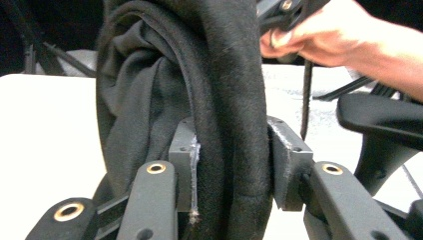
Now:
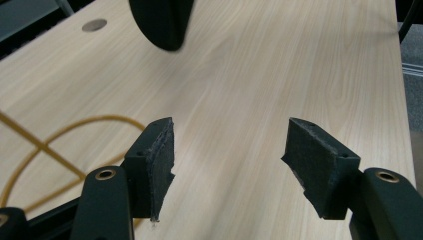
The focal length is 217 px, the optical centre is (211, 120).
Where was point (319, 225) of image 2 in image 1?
out of view
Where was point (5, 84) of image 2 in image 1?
out of view
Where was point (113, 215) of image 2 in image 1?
on the gripper
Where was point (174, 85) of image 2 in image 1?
out of view
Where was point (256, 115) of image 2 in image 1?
out of view
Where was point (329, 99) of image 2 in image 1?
out of view
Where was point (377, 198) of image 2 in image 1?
on the gripper
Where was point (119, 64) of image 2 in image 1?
out of view
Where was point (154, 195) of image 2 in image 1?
on the gripper
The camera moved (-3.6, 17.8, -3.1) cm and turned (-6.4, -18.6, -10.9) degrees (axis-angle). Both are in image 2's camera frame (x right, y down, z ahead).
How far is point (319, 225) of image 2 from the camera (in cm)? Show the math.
Same point in image 1: out of view, so can't triangulate
Depth ≈ 18.1 cm
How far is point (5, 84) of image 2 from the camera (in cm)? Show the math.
Same point in image 1: out of view, so can't triangulate
Depth ≈ 33.3 cm
